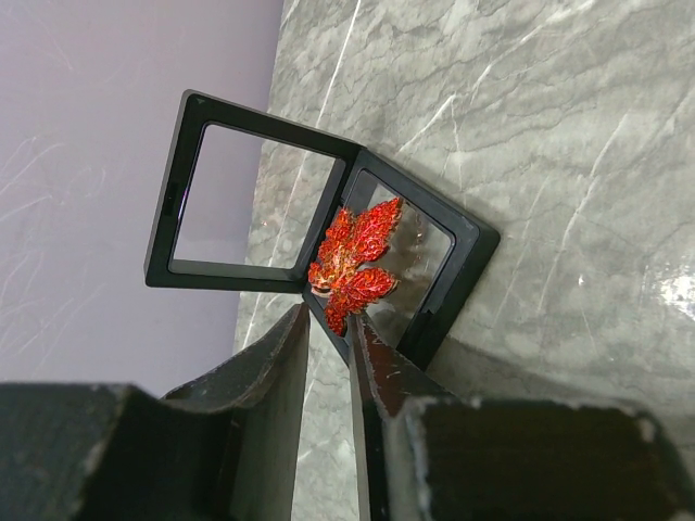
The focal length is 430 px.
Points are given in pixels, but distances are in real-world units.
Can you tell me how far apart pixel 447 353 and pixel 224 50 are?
0.256 m

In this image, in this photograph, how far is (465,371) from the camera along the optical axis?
12.4cm

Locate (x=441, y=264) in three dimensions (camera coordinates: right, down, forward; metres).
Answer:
(0.028, 0.000, 0.125)

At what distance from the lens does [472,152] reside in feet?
0.425

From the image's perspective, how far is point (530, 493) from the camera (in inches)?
1.15

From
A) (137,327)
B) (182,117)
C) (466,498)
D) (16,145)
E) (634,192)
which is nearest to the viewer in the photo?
(466,498)

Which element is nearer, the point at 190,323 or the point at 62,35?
the point at 62,35

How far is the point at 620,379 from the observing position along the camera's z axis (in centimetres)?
9.0

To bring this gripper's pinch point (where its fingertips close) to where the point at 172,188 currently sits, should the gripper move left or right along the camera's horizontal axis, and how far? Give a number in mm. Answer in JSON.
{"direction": "left", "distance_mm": 51}

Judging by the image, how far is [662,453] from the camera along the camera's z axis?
1.23 inches

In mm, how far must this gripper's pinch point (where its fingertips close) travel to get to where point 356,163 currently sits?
59

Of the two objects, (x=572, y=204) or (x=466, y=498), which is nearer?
(x=466, y=498)

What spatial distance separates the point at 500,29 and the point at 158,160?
0.220 m

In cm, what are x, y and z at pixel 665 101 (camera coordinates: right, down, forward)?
(6.7, -3.4, 8.9)

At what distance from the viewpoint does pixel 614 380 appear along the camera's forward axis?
91mm

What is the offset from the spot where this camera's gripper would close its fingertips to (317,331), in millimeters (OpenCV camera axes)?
(-7, 13, 43)

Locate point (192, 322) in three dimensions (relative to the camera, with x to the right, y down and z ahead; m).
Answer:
(-0.106, 0.041, 0.295)

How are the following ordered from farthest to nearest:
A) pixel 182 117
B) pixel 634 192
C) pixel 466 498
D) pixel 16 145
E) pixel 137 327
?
1. pixel 137 327
2. pixel 16 145
3. pixel 182 117
4. pixel 634 192
5. pixel 466 498

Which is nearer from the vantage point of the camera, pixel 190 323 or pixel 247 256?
pixel 247 256

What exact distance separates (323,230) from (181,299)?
15.6 centimetres

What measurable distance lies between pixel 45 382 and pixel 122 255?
87mm

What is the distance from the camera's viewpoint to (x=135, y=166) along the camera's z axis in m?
0.264

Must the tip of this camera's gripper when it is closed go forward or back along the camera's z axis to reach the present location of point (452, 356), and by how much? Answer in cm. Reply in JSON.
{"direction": "back", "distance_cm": 2.1}

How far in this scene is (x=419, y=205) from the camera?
0.442ft

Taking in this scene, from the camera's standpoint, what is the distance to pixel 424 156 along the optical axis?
0.147 meters

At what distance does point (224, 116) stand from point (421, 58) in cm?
7.4

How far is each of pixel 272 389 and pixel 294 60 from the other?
0.703ft
